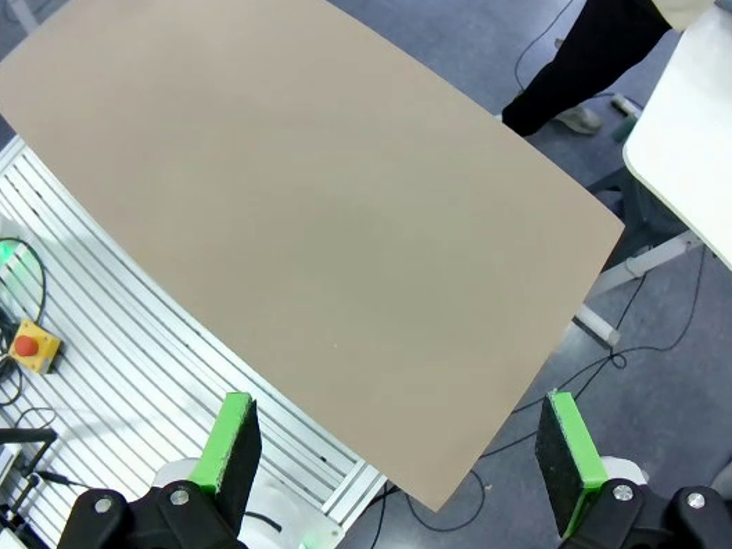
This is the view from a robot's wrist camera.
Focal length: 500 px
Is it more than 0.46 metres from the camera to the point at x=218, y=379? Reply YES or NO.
YES
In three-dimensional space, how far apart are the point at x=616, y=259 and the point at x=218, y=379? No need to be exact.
1.3 metres
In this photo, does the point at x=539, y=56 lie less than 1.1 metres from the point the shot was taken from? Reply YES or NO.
NO
